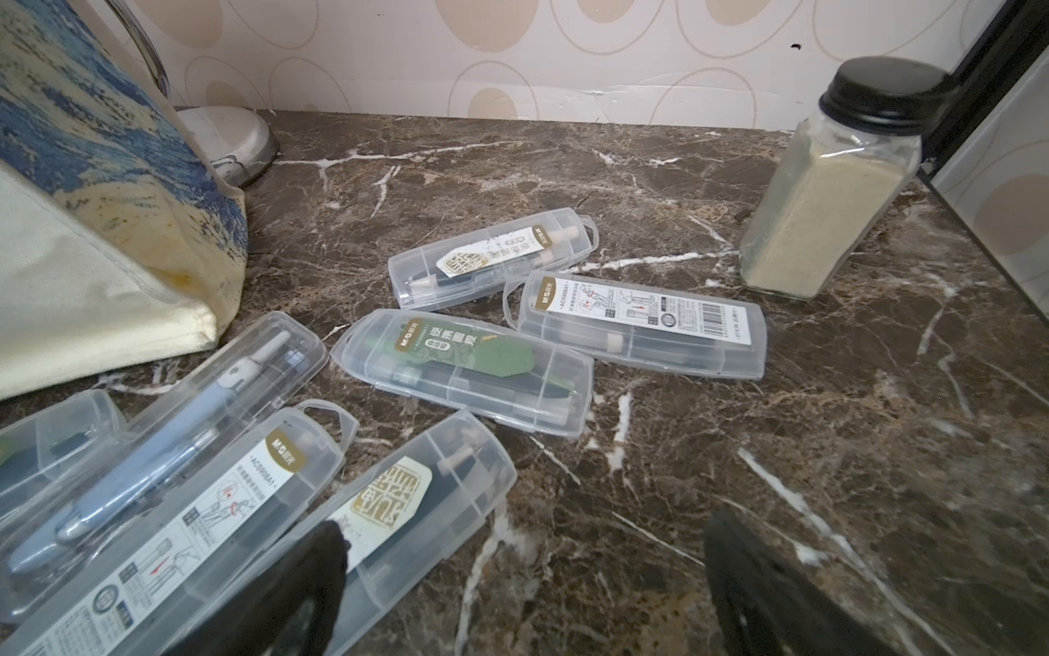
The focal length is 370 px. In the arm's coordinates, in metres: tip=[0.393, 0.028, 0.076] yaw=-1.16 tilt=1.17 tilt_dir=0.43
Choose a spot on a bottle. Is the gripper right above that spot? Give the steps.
Bottle: at (850, 160)
Going straight down, the gripper lands at: (528, 578)
Gap right in the image ≈ 0.142 m
Gap up in the image ≈ 0.133 m
Image right, in the arm's axes = (cos(yaw), sin(yaw)) = (cos(-1.16), sin(-1.16)) = (0.399, -0.917)
Image up, in the arm's axes = (-sin(yaw), cos(yaw)) = (0.917, 0.399)
Move = gap right × image right + gap up × image up = 0.142 × (0.399, -0.917) + 0.133 × (0.917, 0.399) = (0.179, -0.077) m
Target = tip + move = (0.393, 0.028) + (0.179, -0.077) = (0.572, -0.049) m
Distance to move = √(0.179² + (-0.077)²) = 0.195 m
Lined up (within 0.02 m)? 0.195 ≥ 0.02, so no
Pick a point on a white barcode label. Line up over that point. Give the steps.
White barcode label: at (588, 299)
Going straight down, the gripper lands at: (528, 578)
Gap right in the image ≈ 0.033 m
Gap up in the image ≈ 0.118 m
Image right, in the arm's axes = (cos(yaw), sin(yaw)) = (cos(-1.16), sin(-1.16)) = (0.399, -0.917)
Image up, in the arm's axes = (-sin(yaw), cos(yaw)) = (0.917, 0.399)
Move = gap right × image right + gap up × image up = 0.033 × (0.399, -0.917) + 0.118 × (0.917, 0.399) = (0.121, 0.017) m
Target = tip + move = (0.393, 0.028) + (0.121, 0.017) = (0.514, 0.045) m
Distance to move = √(0.121² + 0.017²) = 0.122 m
Already lined up (within 0.02 m)? 0.122 ≥ 0.02, so no
